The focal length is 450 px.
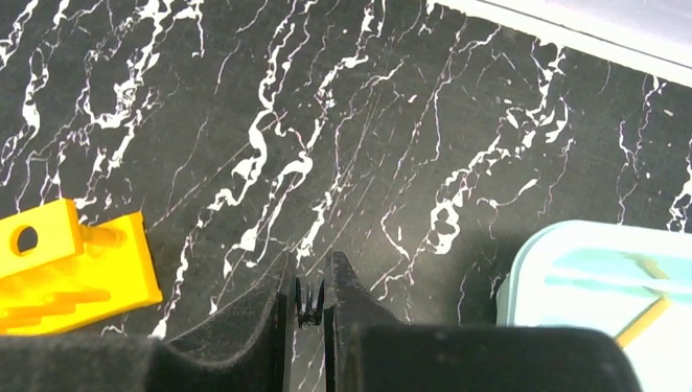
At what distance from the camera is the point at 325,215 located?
1.222 ft

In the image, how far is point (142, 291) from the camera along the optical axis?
1.178 feet

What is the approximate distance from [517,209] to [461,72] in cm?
12.3

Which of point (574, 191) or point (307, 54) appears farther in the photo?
point (307, 54)

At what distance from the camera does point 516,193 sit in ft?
1.19

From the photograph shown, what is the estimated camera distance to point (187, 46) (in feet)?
1.35

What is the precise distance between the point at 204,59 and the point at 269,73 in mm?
63

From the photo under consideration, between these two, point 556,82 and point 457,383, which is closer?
point 457,383

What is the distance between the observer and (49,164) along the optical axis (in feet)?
1.32

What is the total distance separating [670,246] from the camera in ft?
0.68

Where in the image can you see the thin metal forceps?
(309, 302)

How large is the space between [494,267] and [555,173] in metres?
0.09

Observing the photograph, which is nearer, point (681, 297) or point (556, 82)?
point (681, 297)

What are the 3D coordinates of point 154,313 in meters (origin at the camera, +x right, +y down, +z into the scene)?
(-0.160, 0.098, 0.370)

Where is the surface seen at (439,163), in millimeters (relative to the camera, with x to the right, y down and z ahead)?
(76, -26, 372)

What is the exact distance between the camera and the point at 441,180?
369 millimetres

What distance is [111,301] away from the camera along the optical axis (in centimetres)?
36.0

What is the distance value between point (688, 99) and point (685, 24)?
0.06 m
